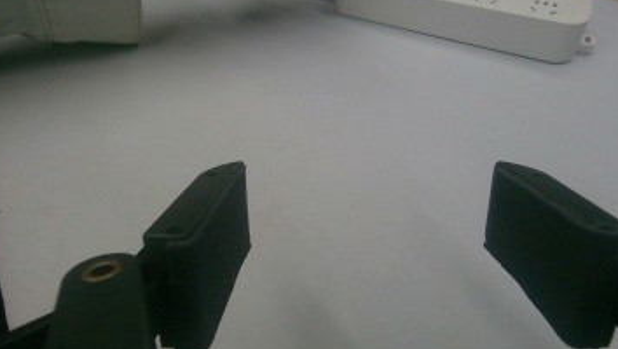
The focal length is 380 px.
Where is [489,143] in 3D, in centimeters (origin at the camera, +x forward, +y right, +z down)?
(21.8, 10.6, -1.8)

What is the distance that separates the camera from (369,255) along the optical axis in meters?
0.17

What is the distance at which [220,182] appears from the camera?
8.5 cm

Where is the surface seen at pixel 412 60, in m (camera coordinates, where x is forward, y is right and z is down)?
(0.281, 0.079, -0.087)

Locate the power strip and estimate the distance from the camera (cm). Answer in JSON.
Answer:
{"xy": [470, 6], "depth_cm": 27.3}

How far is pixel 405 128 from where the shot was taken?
23.0 cm

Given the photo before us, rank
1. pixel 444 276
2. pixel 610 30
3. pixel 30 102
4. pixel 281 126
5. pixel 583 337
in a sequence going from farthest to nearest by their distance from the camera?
pixel 610 30, pixel 30 102, pixel 281 126, pixel 444 276, pixel 583 337

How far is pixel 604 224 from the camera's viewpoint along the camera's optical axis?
6.9 cm

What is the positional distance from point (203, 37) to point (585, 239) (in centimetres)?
30.8

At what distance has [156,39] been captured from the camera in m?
0.31

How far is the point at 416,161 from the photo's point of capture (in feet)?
0.69

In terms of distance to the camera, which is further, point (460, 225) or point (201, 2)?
point (201, 2)

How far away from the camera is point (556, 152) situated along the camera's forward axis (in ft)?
0.69

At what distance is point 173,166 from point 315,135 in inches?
3.23

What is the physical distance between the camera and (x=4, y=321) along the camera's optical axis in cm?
15.6

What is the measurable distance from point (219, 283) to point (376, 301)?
0.10 m

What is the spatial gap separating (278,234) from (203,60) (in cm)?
17.1

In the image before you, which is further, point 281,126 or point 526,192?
point 281,126
